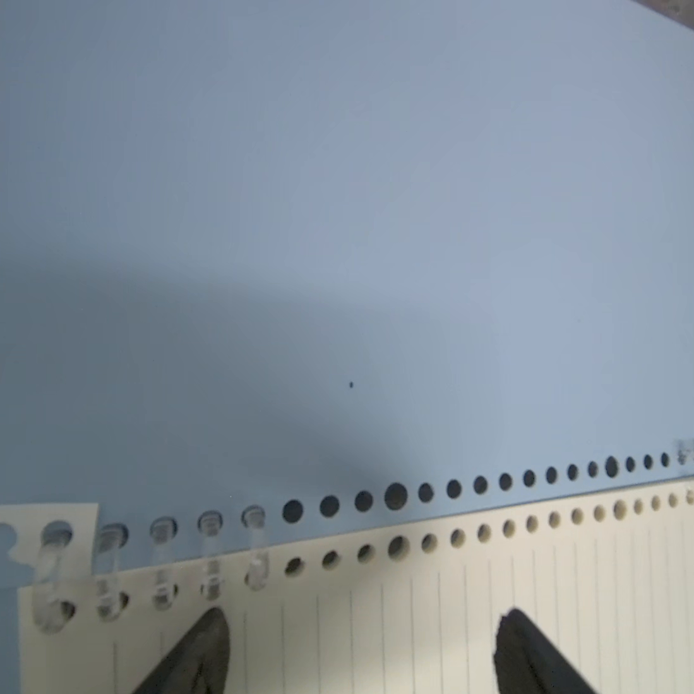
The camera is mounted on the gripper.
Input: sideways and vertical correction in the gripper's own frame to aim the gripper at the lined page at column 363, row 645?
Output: left: 1 mm / down: 20 mm
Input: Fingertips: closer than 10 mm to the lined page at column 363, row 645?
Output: nope
